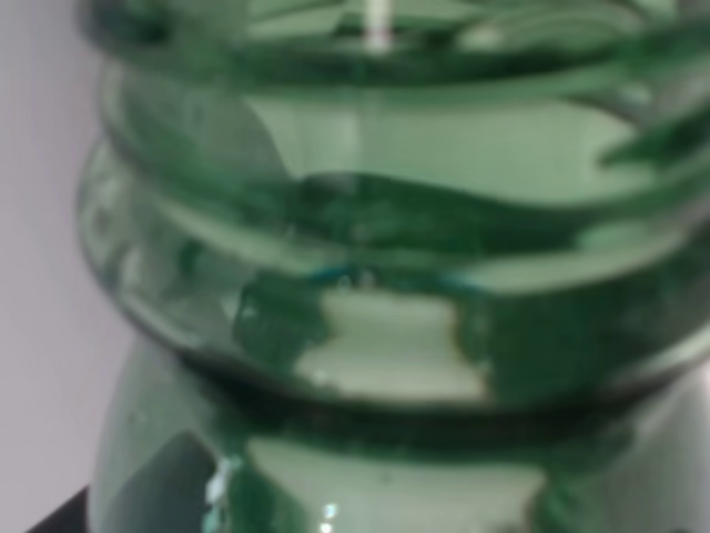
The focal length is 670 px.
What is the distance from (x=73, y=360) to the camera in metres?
0.315

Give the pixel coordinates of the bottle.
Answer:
(377, 279)

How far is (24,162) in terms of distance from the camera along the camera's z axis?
0.975ft

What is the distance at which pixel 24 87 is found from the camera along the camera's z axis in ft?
0.965

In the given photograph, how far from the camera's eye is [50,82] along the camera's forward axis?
30.2 cm

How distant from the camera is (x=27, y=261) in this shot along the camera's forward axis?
0.302 m

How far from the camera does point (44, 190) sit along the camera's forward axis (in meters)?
0.304

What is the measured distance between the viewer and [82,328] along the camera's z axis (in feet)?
1.036

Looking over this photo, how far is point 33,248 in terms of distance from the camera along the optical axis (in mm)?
303
